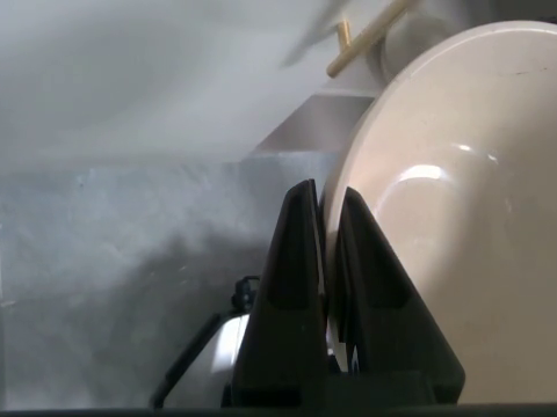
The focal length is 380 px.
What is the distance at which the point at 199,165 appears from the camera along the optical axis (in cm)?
80.0

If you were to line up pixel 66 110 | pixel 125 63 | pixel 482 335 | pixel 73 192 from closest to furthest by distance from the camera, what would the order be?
pixel 482 335 → pixel 125 63 → pixel 66 110 → pixel 73 192

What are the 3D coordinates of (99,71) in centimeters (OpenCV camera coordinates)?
(-13.9, -10.7, 29.8)

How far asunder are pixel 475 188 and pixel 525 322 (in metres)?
0.06

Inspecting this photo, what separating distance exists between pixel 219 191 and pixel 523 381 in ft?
2.33

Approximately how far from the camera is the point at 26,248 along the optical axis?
67.7 cm

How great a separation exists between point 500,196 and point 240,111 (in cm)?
33.5

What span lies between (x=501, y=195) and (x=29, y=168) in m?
0.63

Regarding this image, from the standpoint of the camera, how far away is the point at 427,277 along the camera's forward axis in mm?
164

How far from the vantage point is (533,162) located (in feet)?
0.51

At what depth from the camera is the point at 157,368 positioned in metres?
0.75

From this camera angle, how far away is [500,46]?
11.9 cm

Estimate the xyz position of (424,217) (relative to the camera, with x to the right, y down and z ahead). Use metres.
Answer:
(0.065, 0.004, 0.164)

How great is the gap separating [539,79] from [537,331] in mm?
100

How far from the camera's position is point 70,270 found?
0.70 metres

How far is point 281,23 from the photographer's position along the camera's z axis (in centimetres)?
26.5

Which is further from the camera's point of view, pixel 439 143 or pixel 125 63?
pixel 125 63

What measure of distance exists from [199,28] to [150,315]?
62.8cm

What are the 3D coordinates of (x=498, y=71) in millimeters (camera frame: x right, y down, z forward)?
(78, -49, 130)

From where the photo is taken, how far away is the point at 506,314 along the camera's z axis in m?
0.15

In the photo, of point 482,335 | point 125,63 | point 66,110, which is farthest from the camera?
point 66,110

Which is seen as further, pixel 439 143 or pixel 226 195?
pixel 226 195

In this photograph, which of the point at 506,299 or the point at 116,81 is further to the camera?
the point at 116,81
